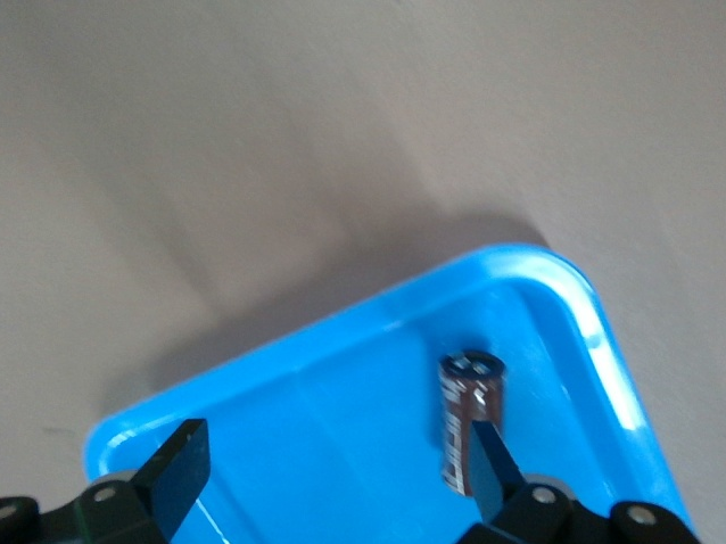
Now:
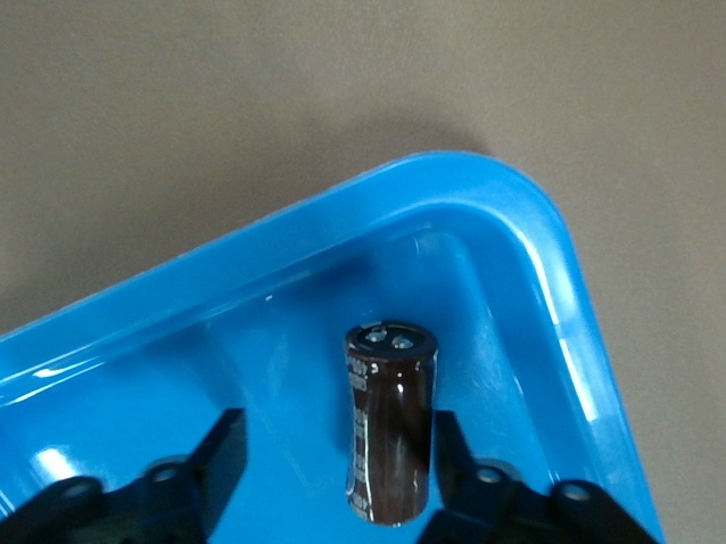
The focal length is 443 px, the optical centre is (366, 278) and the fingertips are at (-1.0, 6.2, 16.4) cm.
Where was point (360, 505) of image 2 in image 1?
[452, 483]
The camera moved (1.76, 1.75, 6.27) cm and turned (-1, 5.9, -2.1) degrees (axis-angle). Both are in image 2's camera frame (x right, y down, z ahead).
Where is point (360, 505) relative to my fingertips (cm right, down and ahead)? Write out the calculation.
Same point in image 1: (452, 483)
Lens distortion: small
Corrected for the turn = (452, 483) rotated by (1, -5.9, 2.1) degrees = (398, 473)
Shift in x = 398 − 360 = 38 px
Pixels from centre = 398 − 366 = 32 px
Depth = (focal length × move right − pixels from centre × move ahead) ÷ shift = (443 × 1.76 − 32 × 6.27) ÷ 38 = (779.68 − 200.64) ÷ 38 = 579.04 ÷ 38 = 15.2 cm
Right of the camera = (x − centre x) × depth ÷ focal length = (360 − 366) × 15.2 ÷ 443 = -0.2 cm
Down from the camera = (y − centre y) × depth ÷ focal length = (505 − 278) × 15.2 ÷ 443 = 7.8 cm
Offset = (right, down, depth) − fingertips = (-0.2, 7.8, 15.2) − (-1.0, 6.2, 16.4) = (0.8, 1.6, -1.2) cm
Would the fingertips close on that exact spot? maybe
